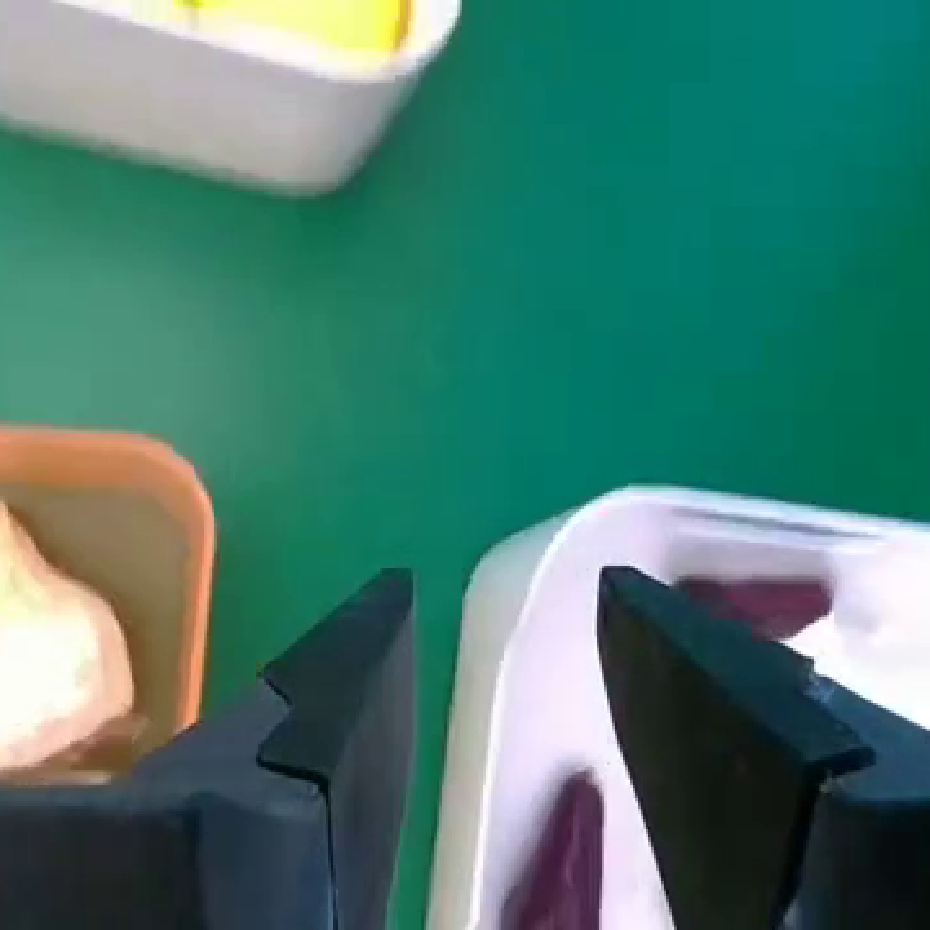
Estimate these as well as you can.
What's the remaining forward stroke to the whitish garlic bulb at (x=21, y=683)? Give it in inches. Roughly 2.3 in.
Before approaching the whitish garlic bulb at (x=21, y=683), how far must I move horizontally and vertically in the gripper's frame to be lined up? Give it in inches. Left: 3.9 in and down: 1.9 in.
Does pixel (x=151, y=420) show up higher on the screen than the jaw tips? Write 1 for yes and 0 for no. 1.
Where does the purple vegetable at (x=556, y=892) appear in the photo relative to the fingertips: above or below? Below.
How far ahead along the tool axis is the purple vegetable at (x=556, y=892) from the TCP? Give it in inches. Roughly 3.3 in.
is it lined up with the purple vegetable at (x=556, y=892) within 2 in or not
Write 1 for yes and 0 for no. 0
